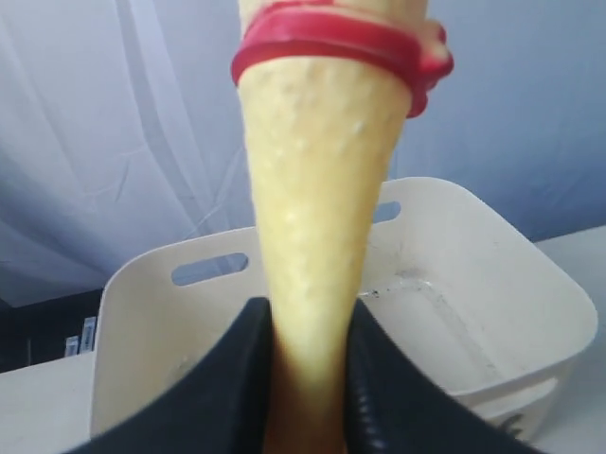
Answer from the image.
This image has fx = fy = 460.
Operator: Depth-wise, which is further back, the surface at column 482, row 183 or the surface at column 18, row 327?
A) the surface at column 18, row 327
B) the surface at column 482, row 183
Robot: A
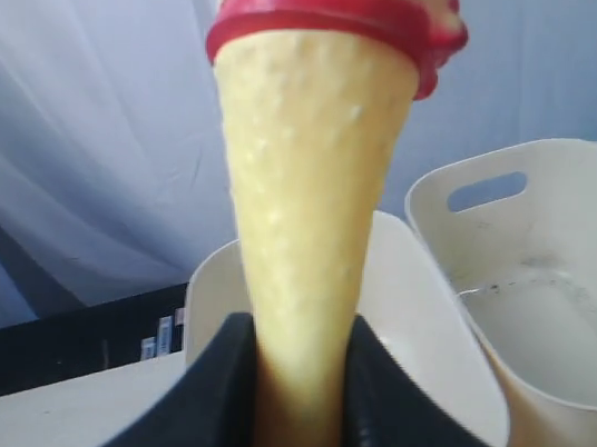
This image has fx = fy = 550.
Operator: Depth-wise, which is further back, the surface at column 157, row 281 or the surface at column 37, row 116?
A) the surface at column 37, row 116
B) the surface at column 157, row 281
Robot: B
